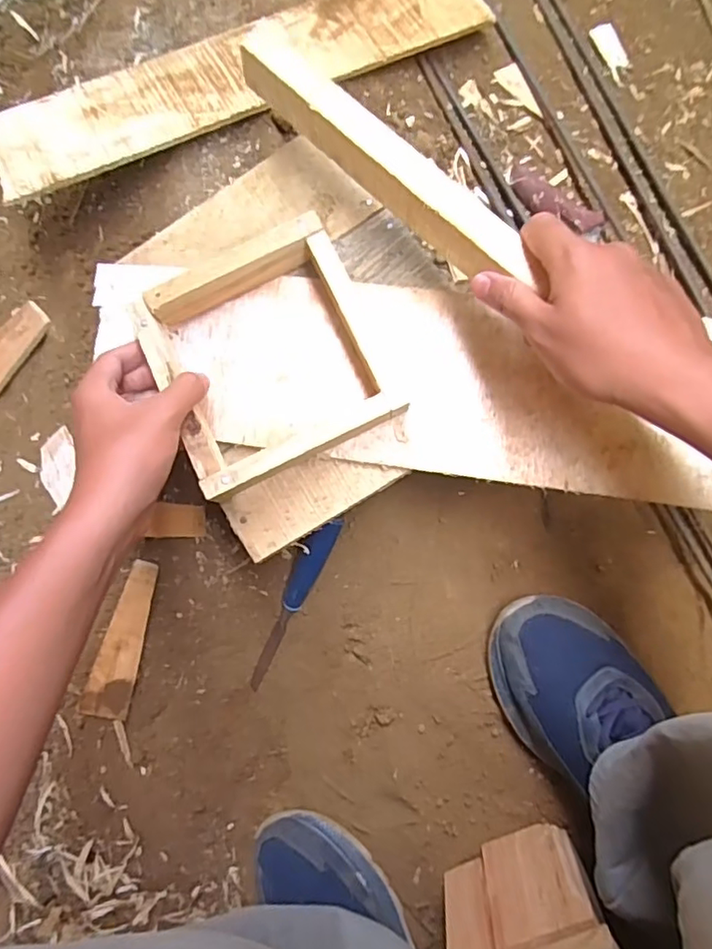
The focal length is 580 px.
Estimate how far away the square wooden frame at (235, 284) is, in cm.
41.1
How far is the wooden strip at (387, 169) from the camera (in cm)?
37.9
